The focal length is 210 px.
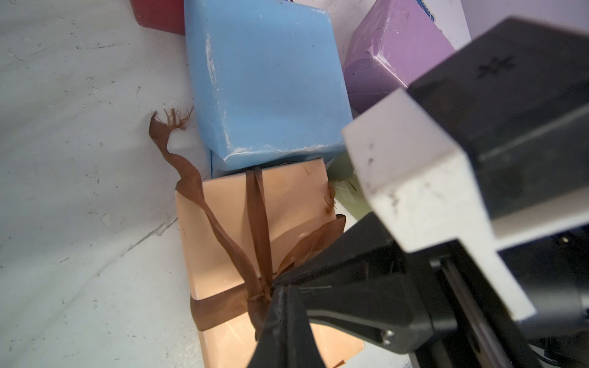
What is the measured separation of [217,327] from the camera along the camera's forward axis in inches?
5.61

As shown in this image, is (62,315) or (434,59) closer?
(62,315)

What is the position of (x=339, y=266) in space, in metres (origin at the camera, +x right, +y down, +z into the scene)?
(0.028, 0.045, 0.117)

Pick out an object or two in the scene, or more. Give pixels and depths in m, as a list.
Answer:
- brown ribbon (258, 223): 0.160 m
- light blue box (267, 80): 0.166 m

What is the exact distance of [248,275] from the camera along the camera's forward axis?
14.8 cm

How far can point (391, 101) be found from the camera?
0.183 feet

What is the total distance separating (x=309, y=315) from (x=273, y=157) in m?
0.106

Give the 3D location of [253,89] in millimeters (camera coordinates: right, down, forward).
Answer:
(-28, -67, 160)

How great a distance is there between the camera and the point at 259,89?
163 mm

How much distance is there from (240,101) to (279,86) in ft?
0.120

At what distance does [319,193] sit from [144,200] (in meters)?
0.158

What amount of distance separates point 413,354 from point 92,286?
232 millimetres

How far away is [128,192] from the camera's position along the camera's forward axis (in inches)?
7.21

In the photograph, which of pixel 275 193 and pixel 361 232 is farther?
pixel 275 193

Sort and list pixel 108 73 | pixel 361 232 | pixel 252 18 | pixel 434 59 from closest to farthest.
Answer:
pixel 361 232 → pixel 252 18 → pixel 108 73 → pixel 434 59

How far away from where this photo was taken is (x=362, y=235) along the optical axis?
116 millimetres

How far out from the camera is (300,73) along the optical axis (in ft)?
0.593

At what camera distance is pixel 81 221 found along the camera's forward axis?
0.549ft
